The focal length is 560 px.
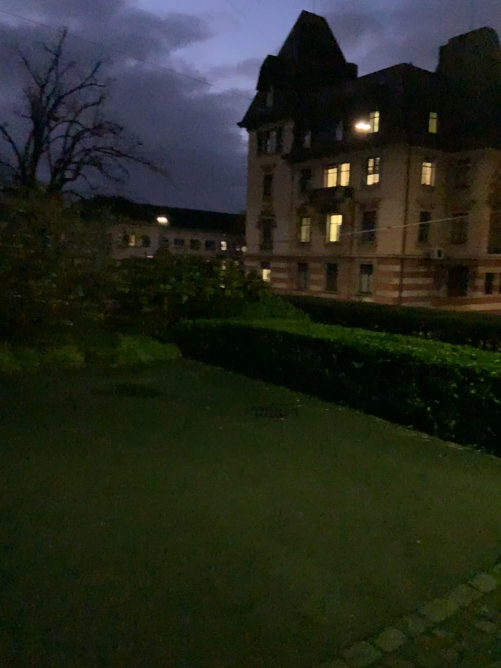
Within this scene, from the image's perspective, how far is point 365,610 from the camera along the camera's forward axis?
2564mm

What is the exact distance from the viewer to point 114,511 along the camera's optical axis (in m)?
3.46

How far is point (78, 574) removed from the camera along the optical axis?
109 inches

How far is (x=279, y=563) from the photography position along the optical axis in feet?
9.65

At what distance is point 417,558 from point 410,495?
893mm

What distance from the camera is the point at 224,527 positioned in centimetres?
333

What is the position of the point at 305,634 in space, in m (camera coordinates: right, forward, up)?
(0.24, 2.39, -1.32)

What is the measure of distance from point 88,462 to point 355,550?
2.19m

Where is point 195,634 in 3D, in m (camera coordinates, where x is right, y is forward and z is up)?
(-0.23, 2.35, -1.30)

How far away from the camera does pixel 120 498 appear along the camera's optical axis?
12.0 ft

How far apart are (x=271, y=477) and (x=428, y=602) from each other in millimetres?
1689

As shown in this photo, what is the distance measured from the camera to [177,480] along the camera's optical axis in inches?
159

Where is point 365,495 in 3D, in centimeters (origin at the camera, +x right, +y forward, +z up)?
(81, 389, -118)

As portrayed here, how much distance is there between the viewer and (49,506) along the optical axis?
137 inches

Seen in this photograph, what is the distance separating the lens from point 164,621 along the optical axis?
2426mm
